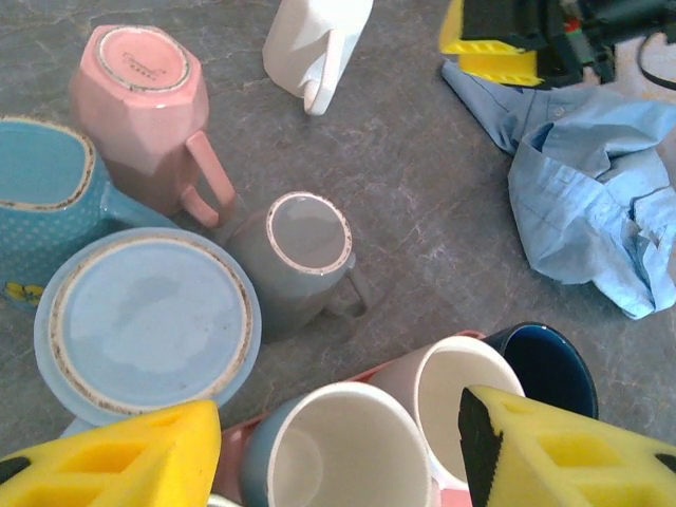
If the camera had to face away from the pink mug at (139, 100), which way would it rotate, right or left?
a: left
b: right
b
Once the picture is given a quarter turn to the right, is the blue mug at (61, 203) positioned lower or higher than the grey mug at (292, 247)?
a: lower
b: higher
b
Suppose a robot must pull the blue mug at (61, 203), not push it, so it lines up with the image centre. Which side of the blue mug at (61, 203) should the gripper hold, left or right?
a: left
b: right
b
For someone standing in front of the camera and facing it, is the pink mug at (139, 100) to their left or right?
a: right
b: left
a
